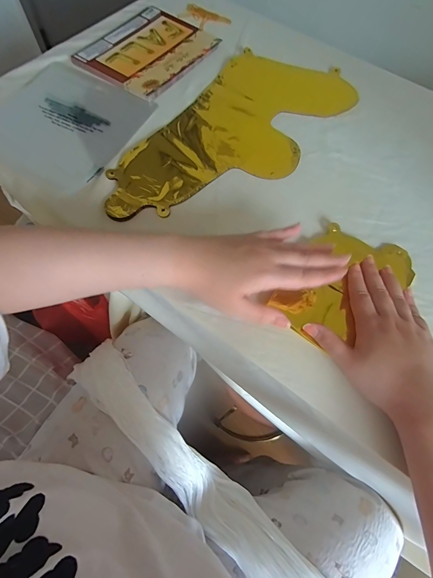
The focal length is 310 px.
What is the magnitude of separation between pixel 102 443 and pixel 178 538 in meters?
0.157

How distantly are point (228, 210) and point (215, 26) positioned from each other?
425 millimetres

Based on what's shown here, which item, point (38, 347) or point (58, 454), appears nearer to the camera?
point (58, 454)

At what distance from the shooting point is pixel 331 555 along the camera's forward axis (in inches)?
16.96

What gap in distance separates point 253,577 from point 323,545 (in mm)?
108

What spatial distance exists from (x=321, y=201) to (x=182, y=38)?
1.345ft

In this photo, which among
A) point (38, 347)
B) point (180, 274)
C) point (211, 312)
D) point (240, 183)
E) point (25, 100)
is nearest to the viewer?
point (180, 274)

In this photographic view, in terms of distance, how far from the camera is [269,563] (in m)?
0.410

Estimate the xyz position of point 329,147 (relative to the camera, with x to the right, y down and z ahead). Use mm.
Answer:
(170, -213, 465)

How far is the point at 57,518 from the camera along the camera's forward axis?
28.3 cm

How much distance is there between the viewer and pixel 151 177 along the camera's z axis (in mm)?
419

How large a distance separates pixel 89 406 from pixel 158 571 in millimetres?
230

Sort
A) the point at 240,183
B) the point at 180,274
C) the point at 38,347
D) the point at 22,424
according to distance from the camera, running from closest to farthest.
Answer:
the point at 180,274 < the point at 240,183 < the point at 22,424 < the point at 38,347

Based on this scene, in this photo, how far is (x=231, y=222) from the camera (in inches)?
15.82

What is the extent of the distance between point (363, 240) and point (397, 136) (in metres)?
0.216

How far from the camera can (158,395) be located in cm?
48.7

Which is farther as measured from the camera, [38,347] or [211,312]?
[38,347]

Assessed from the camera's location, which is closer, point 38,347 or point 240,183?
point 240,183

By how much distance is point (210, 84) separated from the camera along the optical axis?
20.25 inches

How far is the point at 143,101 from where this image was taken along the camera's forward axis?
0.480m

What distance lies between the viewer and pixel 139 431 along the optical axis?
44.9 centimetres

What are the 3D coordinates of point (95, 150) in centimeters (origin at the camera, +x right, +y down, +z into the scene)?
(-17.0, -19.3, 43.3)

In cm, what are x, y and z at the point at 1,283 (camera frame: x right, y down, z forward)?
(-21.0, -0.5, 30.1)
